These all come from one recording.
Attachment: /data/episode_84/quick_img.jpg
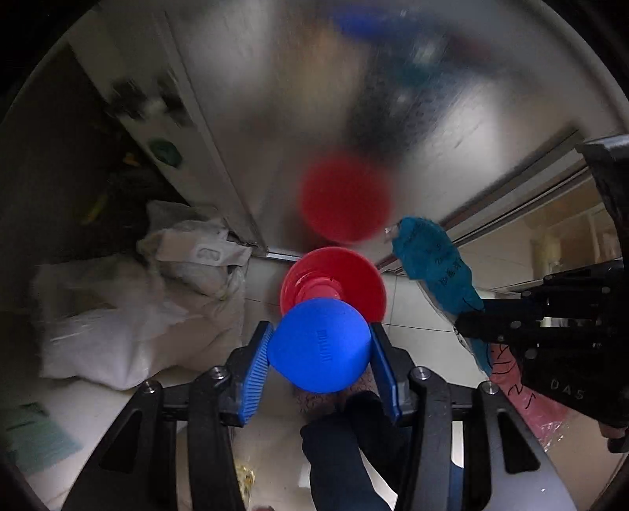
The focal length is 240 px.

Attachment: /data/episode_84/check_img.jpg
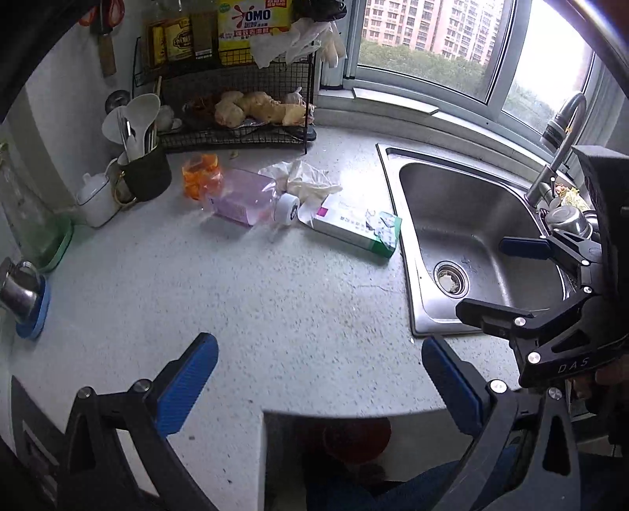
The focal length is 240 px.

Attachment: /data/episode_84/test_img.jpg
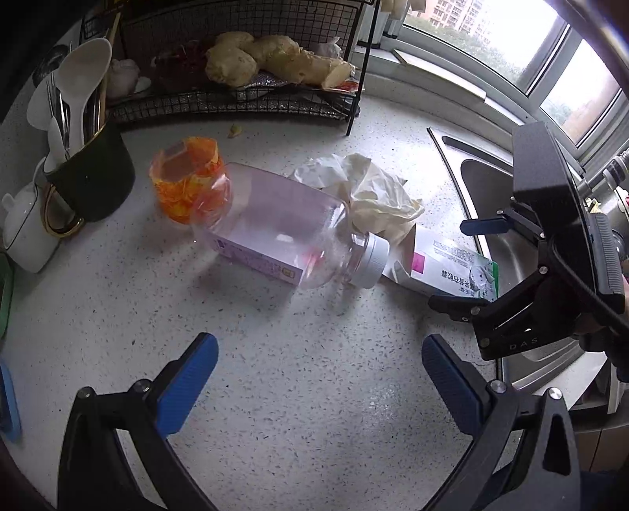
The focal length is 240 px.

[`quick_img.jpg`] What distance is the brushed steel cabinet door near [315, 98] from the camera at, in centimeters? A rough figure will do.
Approx. 16 cm
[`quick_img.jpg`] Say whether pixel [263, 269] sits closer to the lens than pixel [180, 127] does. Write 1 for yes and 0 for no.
0
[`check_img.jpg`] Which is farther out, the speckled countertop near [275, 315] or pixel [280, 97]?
Pixel [280, 97]
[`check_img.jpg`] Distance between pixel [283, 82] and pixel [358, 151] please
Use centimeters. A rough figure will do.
Approx. 23 cm
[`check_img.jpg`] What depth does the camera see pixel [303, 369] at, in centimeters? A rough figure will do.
Approx. 22 cm
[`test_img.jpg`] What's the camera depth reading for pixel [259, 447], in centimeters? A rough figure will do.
Approx. 13 cm
